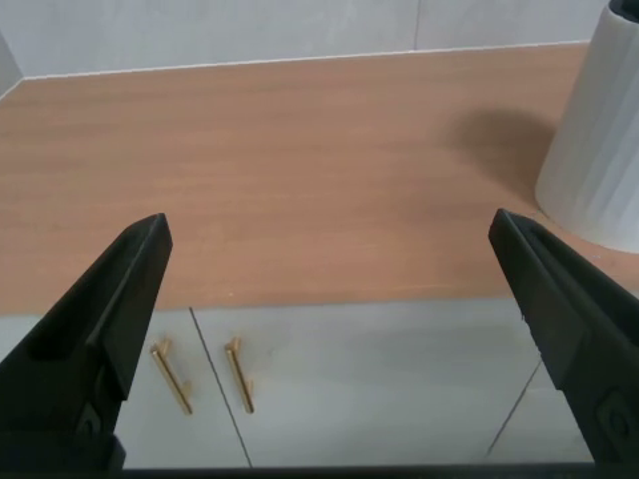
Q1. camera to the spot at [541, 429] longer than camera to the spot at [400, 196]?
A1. yep

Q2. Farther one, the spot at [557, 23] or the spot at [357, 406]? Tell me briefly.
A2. The spot at [557, 23], by depth.

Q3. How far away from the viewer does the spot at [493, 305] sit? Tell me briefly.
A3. Approximately 41.3 centimetres.

